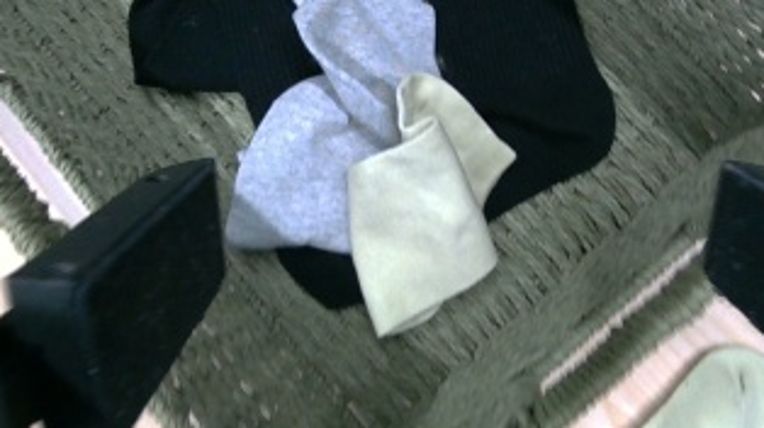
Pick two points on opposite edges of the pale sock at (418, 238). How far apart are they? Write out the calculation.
True size ≈ 12.1 cm
Opposite edges: (401, 333), (446, 84)
Apparent size = √((446 − 401)² + (333 − 84)²) = 253 px
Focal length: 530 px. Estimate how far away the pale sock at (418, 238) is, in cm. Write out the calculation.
Depth = focal length × true size / apparent size = 530 × 12.1 / 253 = 25.3 cm
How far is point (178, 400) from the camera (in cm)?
16.5
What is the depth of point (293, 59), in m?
0.27
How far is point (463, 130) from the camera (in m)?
0.26
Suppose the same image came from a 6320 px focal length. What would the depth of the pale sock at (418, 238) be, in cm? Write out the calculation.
Depth = focal length × true size / apparent size = 6320 × 12.1 / 253 = 302.3 cm
